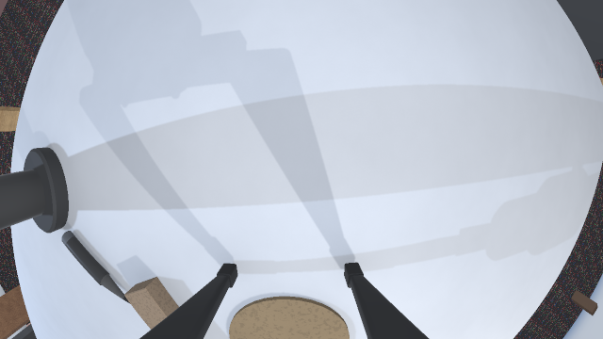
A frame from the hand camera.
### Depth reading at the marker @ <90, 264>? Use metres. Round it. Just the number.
0.14

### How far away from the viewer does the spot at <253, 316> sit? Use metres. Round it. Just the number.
0.15

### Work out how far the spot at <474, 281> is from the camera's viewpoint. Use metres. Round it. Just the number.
0.15

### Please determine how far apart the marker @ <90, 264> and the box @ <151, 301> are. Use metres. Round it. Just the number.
0.08

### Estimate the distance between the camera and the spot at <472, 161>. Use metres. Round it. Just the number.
0.14

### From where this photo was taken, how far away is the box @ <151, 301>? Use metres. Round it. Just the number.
0.13

